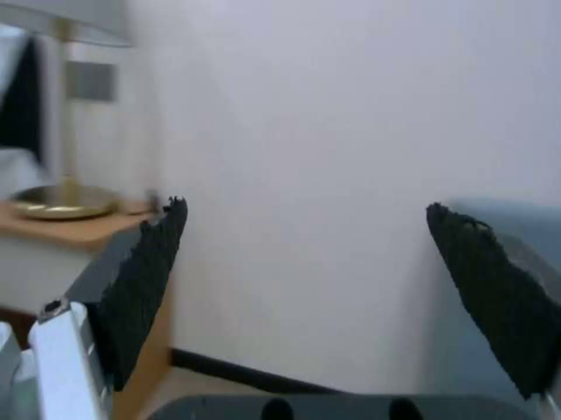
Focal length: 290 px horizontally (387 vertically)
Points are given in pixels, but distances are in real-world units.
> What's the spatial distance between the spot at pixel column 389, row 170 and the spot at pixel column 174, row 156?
0.678m
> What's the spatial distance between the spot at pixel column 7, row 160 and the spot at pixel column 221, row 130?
0.679m
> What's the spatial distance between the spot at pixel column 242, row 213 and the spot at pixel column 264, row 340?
0.333m
